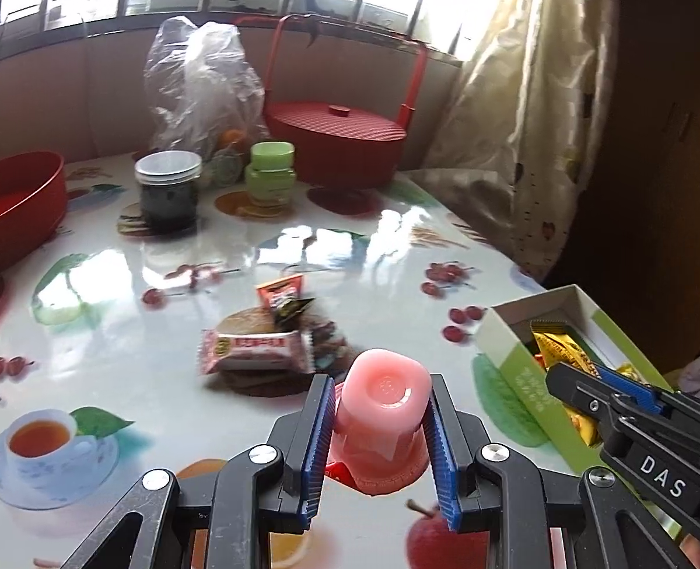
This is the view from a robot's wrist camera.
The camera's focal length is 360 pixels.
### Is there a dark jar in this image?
yes

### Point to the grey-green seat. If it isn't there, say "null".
null

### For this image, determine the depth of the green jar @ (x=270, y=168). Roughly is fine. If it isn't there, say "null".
15 inches

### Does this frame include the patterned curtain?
yes

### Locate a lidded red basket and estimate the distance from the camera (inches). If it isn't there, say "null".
(x=339, y=136), 17 inches

